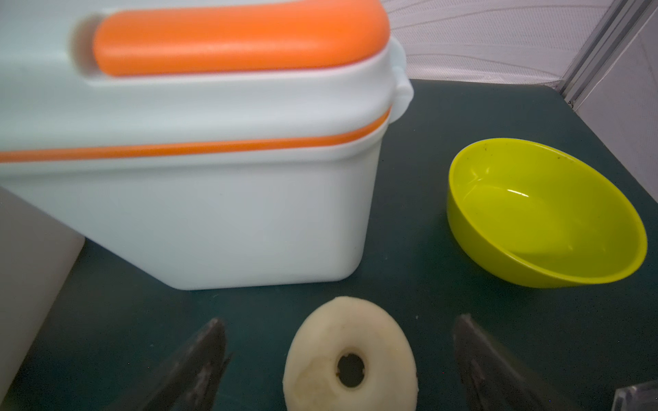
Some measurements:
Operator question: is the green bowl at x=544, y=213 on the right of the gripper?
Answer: yep
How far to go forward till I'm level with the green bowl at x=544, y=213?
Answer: Estimated 11.6 centimetres.
